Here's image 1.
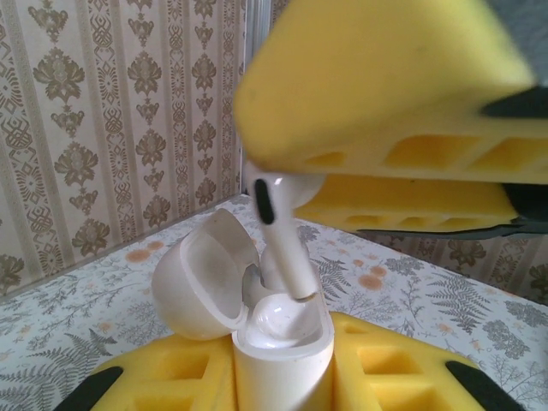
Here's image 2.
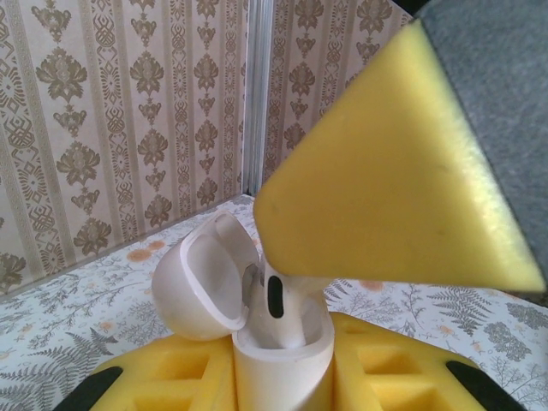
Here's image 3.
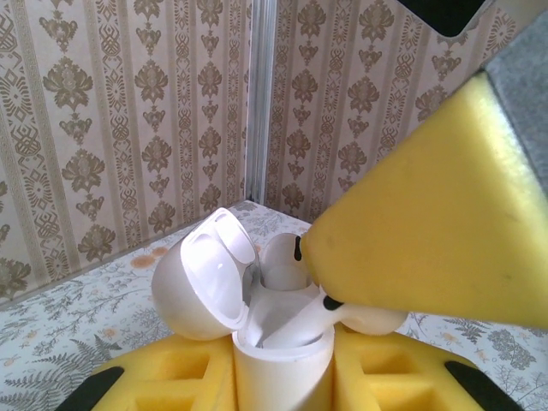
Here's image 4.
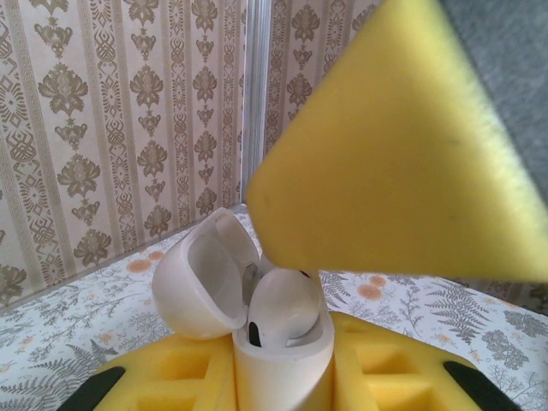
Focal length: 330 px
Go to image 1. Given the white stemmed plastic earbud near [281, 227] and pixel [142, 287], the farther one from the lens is pixel [142, 287].
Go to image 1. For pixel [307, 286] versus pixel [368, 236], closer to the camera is pixel [307, 286].
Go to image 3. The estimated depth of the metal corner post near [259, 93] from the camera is 80.7 cm.
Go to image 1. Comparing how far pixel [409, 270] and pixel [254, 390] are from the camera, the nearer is pixel [254, 390].
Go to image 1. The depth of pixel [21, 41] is 43.2 cm.
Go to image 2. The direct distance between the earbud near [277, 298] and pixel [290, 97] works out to 76.8 cm.
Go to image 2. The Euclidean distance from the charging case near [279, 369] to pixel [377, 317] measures 48.8 cm.
